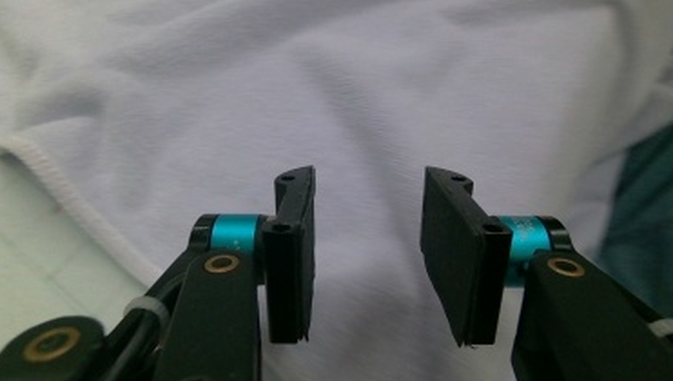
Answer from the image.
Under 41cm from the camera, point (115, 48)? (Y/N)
Y

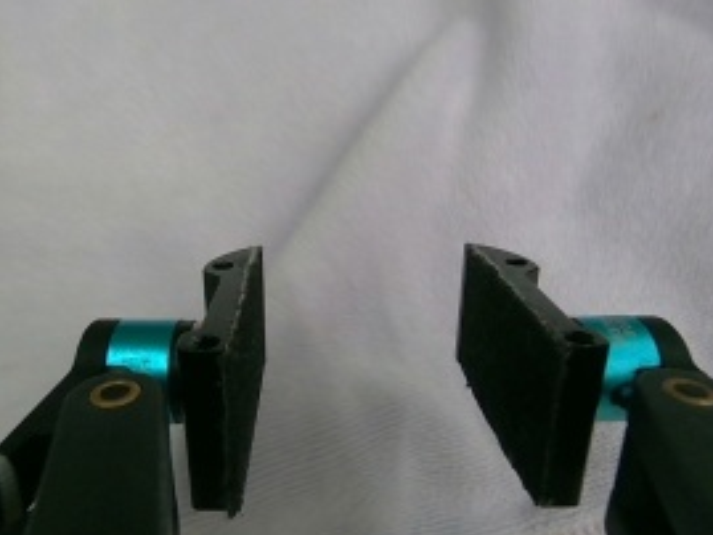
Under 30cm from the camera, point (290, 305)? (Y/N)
Y

